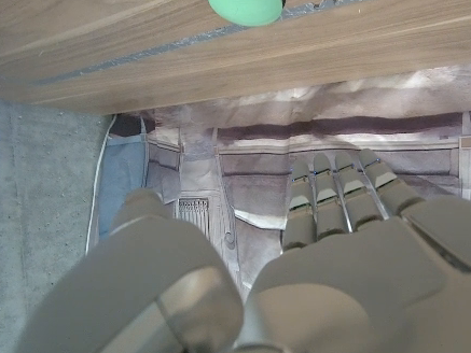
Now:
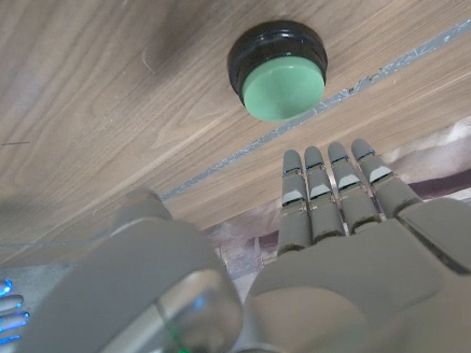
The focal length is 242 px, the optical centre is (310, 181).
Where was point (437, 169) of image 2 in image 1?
[387, 109]
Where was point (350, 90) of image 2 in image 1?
[316, 6]
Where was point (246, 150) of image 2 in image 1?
[209, 35]
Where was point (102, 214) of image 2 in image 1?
[50, 59]
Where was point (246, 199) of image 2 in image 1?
[209, 87]
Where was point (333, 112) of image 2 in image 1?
[299, 23]
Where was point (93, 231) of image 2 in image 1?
[39, 75]
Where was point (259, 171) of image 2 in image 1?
[223, 62]
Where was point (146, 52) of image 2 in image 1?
out of view
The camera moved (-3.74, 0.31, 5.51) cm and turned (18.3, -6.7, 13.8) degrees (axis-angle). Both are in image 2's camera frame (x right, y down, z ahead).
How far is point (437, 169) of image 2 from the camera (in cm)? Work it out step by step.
Same point in image 1: (387, 109)
Lens distortion: small, but non-square pixels can throw off triangulation
Depth by eye ≈ 46.5 cm
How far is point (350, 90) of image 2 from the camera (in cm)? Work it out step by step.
Same point in image 1: (316, 6)
Lens distortion: small, but non-square pixels can throw off triangulation
Depth by eye ≈ 28.1 cm
